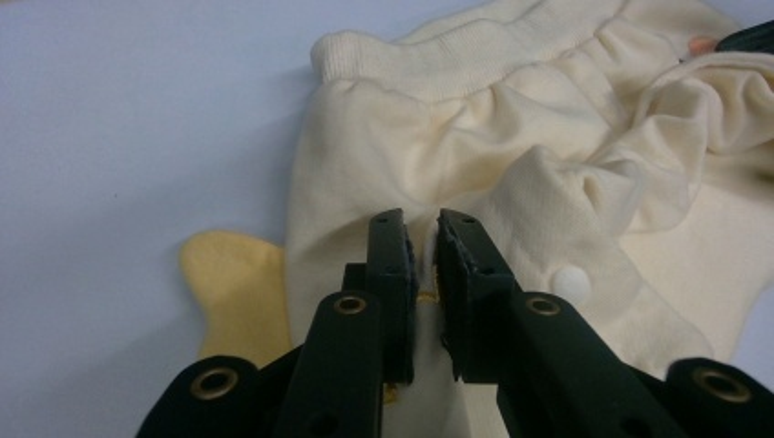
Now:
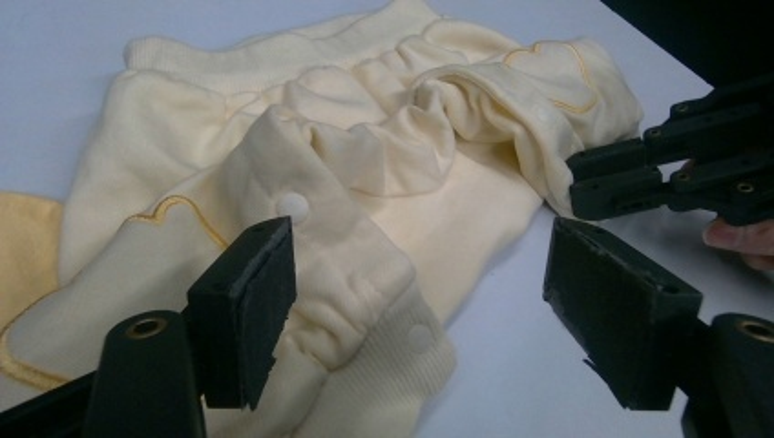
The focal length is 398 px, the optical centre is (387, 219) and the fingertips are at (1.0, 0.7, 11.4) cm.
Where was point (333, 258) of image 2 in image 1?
[611, 338]
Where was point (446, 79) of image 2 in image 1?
[703, 77]
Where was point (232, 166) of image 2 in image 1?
[487, 227]
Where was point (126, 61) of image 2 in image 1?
[319, 61]
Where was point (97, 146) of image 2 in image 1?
[321, 182]
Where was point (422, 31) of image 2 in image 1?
[619, 9]
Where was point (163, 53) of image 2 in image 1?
[362, 54]
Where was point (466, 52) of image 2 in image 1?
[665, 34]
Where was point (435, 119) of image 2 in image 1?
[694, 131]
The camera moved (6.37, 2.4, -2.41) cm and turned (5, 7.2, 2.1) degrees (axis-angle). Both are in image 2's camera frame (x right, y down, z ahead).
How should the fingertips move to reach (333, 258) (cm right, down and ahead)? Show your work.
Same point in image 1: (611, 338)
Lens distortion: small
Corrected for the turn = (611, 338) rotated by (-5, -7.2, -2.1) degrees = (559, 361)
Shift in x = 559 − 333 = 226 px
Pixels from centre = 559 − 387 = 172 px
Depth = (focal length × move right − pixels from centre × move ahead) ÷ shift = (398 × 6.37 − 172 × (-2.41)) ÷ 226 = (2535.26 − (-414.52)) ÷ 226 = 2949.78 ÷ 226 = 13.1 cm
Right of the camera = (x − centre x) × depth ÷ focal length = (333 − 387) × 13.1 ÷ 398 = -1.8 cm
Down from the camera = (y − centre y) × depth ÷ focal length = (258 − 219) × 13.1 ÷ 398 = 1.3 cm
Offset = (right, down, depth) − fingertips = (-1.8, 1.3, 13.1) − (1.0, 0.7, 11.4) = (-2.8, 0.6, 1.7) cm
Between the fingers? no
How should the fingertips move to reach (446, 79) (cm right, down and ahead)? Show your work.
Same point in image 1: (703, 77)
Lens distortion: small
Corrected for the turn = (703, 77) rotated by (-5, -7.2, -2.1) degrees = (618, 116)
Shift in x = 618 − 446 = 172 px
Pixels from centre = 618 − 387 = 231 px
Depth = (focal length × move right − pixels from centre × move ahead) ÷ shift = (398 × 6.37 − 231 × (-2.41)) ÷ 172 = (2535.26 − (-556.71)) ÷ 172 = 3091.97 ÷ 172 = 18.0 cm
Right of the camera = (x − centre x) × depth ÷ focal length = (446 − 387) × 18.0 ÷ 398 = 2.7 cm
Down from the camera = (y − centre y) × depth ÷ focal length = (79 − 219) × 18.0 ÷ 398 = -6.3 cm
Offset = (right, down, depth) − fingertips = (2.7, -6.3, 18.0) − (1.0, 0.7, 11.4) = (1.7, -7.0, 6.6) cm
Between the fingers? no
